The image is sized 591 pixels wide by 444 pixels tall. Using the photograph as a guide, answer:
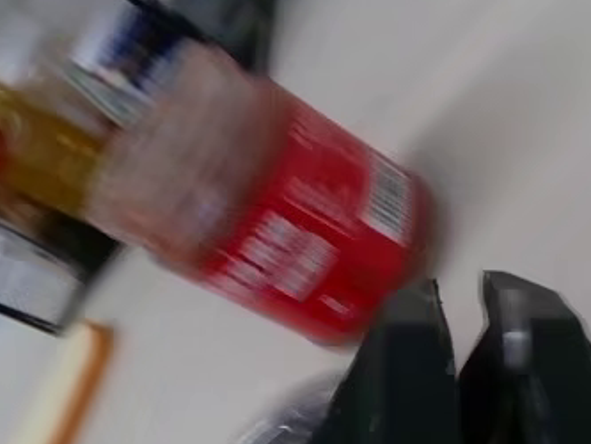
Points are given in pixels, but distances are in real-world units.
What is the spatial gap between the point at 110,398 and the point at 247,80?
0.835 feet

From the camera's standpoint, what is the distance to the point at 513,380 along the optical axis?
2.71 inches

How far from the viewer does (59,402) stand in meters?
0.424

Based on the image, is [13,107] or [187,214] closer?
[187,214]

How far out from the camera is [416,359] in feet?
0.233

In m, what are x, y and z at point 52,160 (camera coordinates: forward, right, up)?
(0.564, -0.183, 0.046)

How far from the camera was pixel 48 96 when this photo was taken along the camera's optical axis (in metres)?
0.531

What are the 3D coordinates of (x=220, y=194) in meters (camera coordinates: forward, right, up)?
(0.169, -0.017, 0.006)

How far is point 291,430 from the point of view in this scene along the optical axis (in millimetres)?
180

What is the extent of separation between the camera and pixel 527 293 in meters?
0.082

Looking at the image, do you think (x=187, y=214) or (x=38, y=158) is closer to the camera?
(x=187, y=214)

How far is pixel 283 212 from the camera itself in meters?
0.174

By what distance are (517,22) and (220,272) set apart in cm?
11.8

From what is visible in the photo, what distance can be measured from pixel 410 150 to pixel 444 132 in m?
0.015

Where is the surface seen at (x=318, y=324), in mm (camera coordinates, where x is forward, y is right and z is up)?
(195, 7, -28)

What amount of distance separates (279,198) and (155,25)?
308mm

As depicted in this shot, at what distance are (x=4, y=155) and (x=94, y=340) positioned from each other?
19.8 cm

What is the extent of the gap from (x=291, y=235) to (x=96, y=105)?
396mm

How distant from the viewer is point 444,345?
0.239 ft

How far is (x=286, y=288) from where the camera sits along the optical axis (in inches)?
7.29
